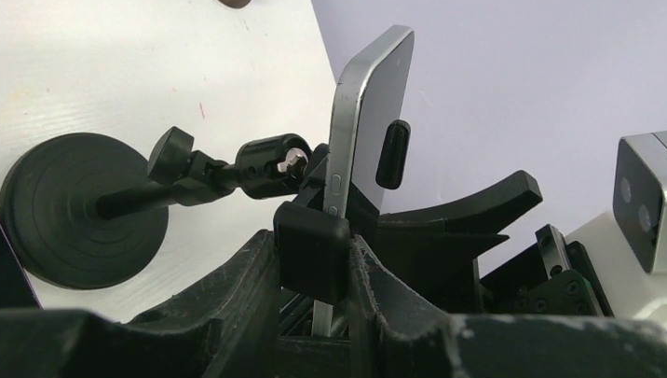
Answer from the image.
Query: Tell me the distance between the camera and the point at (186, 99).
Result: Roughly 0.39 m.
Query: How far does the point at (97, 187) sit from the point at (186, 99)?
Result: ~0.13 m
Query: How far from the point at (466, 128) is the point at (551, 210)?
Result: Looks like 0.18 m.
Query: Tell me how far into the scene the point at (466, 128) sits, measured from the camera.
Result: 0.63 m, roughly.
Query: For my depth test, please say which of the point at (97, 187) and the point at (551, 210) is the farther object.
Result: The point at (551, 210) lies farther out.
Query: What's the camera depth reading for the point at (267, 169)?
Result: Its depth is about 0.20 m.
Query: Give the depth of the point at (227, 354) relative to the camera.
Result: Close to 0.07 m.
